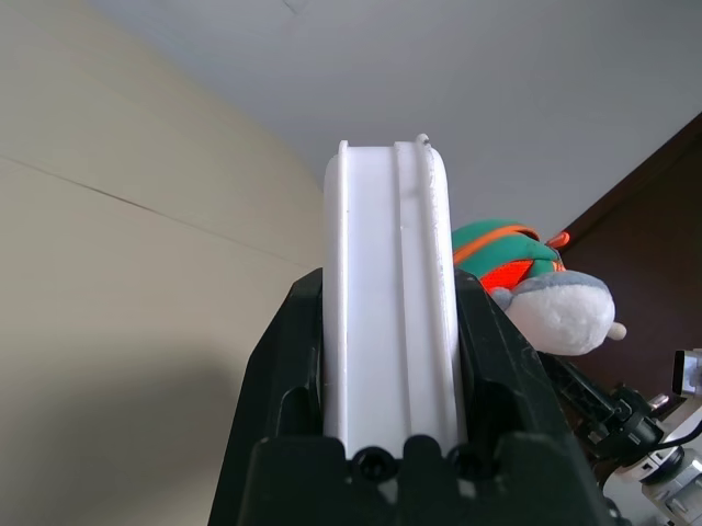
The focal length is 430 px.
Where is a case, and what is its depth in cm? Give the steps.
Pixel: (389, 295)
Edges: (323, 301), (454, 292)
Size in the image = √((454 - 323)² + (301 - 292)²) = 131 px
Real size ≈ 2.8 cm
Distance = focal length × real size / size in the image = 430 × 2.8 / 131 = 9.2 cm
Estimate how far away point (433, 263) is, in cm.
9.2
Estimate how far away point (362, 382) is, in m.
0.09
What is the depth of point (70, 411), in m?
0.22
